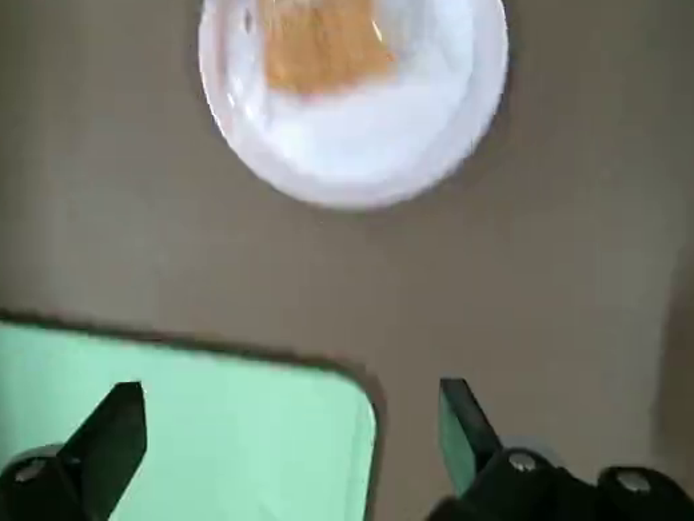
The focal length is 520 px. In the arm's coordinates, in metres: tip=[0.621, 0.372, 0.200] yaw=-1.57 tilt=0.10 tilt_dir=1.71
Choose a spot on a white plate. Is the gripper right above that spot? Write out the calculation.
White plate: pixel (430, 134)
Spot straight below the gripper: (340, 247)
Gap right in the image ≈ 0.056 m
Gap up in the image ≈ 0.074 m
Image right, in the arm's axes = (cos(yaw), sin(yaw)) = (cos(-1.57), sin(-1.57)) = (0.001, -1.000)
Image up, in the arm's axes = (-sin(yaw), cos(yaw)) = (1.000, 0.001)
Move = gap right · image right + gap up · image up = 0.056 · (0.001, -1.000) + 0.074 · (1.000, 0.001) = (0.074, -0.056) m
Goal = tip + move = (0.621, 0.372) + (0.074, -0.056) = (0.695, 0.316) m
Length of the move = √(0.074² + (-0.056)²) = 0.093 m
Lined up (within 0.02 m)? 0.093 ≥ 0.02, so no
